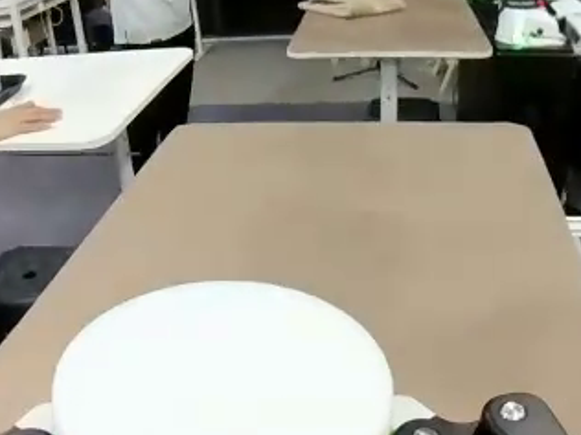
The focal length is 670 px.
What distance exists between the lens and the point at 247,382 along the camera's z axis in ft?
0.351

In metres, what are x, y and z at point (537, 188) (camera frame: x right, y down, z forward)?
(0.334, -0.036, 0.858)

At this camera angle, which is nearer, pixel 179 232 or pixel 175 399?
pixel 175 399

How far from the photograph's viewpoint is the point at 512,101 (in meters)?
1.995

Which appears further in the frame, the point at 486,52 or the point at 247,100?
the point at 247,100

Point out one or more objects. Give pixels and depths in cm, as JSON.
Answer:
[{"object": "cap", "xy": [223, 412], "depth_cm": 10.1}]

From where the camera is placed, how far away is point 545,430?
0.111 meters

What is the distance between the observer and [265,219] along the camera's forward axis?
83.5cm

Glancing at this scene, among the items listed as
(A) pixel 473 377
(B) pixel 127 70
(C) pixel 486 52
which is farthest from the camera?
(C) pixel 486 52

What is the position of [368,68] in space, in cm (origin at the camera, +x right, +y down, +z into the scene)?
(51.7, -95.9, 423.5)

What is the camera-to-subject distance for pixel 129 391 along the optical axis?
0.105 m

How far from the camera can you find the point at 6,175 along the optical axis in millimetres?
3104

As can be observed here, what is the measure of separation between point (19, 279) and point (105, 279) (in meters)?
0.941

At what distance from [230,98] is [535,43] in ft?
7.729

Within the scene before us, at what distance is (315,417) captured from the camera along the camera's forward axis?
10.1 cm

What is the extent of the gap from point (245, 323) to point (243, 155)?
0.911m

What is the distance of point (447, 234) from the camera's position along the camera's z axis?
77.6 cm

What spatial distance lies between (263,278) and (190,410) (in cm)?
62.2
